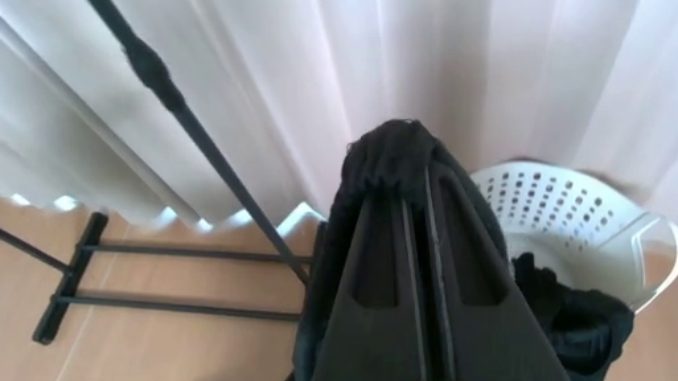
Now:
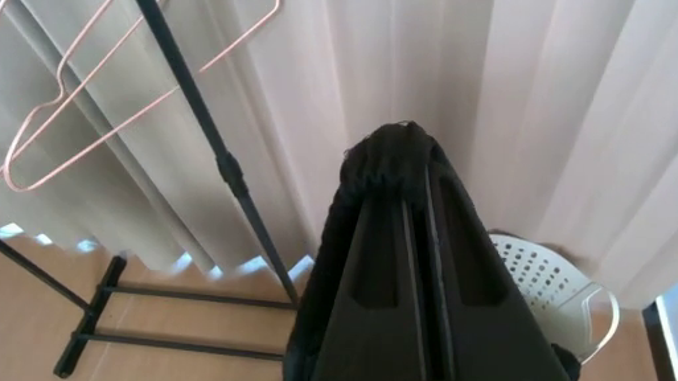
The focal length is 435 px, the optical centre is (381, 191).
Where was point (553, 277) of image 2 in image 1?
[593, 210]
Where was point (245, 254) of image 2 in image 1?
[233, 207]
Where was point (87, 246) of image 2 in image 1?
[66, 203]
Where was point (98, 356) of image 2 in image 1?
[81, 320]
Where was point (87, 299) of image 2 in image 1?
[66, 260]
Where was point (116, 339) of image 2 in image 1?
[100, 301]
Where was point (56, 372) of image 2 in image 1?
[35, 338]
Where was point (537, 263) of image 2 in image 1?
[573, 195]
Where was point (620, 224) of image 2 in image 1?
out of view
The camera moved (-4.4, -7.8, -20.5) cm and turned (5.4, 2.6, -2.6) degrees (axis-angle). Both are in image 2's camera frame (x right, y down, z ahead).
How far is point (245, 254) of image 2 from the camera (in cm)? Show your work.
Match in image 1: (233, 207)
Lens distortion: small
With the camera's turn undone = (233, 207) rotated by (-5.4, -2.6, 2.6) degrees = (208, 242)
Disparity in x = 208 − 245 = -37 px
Pixels from centre = 208 − 381 = -173 px
Depth = (focal length × move right − pixels from centre × move ahead) / disparity = (435 × (-4.4) − (-173) × (-20.5)) / (-37) = (-1914 − 3546.5) / (-37) = -5460.5 / (-37) = 147.6 cm
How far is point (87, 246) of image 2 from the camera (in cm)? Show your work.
Match in image 1: (66, 203)
Lens distortion: small
With the camera's turn undone = (66, 203) rotated by (-5.4, -2.6, 2.6) degrees = (32, 230)
Disparity in x = 32 − 87 = -55 px
Pixels from centre = 32 − 381 = -349 px
Depth = (focal length × move right − pixels from centre × move ahead) / disparity = (435 × (-4.4) − (-349) × (-20.5)) / (-55) = (-1914 − 7154.5) / (-55) = -9068.5 / (-55) = 164.9 cm
